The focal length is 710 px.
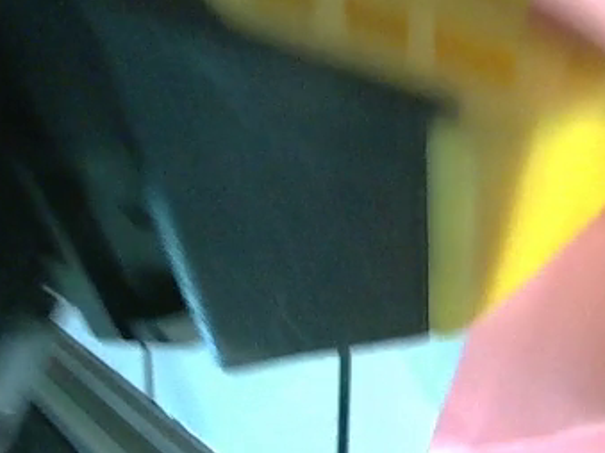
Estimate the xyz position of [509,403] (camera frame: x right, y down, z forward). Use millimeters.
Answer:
(38, 32, 125)

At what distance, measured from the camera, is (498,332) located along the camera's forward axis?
12.4cm

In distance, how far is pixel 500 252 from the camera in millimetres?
83

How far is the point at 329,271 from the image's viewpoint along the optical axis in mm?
85

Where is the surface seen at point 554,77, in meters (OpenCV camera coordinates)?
(0.029, -0.017, 0.081)

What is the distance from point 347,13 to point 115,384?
8.87 inches

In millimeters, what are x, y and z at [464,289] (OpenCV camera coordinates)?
(20, 8, 85)

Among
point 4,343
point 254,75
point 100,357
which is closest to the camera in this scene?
point 254,75

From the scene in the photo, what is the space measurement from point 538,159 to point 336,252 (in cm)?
2.5

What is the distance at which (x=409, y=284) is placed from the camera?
85mm

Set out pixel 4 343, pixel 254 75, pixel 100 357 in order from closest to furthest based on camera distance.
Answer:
1. pixel 254 75
2. pixel 4 343
3. pixel 100 357

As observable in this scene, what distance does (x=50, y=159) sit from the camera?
8.5cm

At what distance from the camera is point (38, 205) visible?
0.091m

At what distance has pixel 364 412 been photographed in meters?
0.158

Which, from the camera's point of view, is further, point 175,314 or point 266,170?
point 175,314

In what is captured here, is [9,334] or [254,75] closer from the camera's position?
[254,75]

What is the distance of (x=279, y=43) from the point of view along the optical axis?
0.230ft

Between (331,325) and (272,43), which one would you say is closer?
(272,43)

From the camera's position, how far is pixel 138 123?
0.238 ft

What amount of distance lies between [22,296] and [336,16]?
2.11 inches

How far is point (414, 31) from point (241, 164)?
0.025 m

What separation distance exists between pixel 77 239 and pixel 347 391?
0.278ft
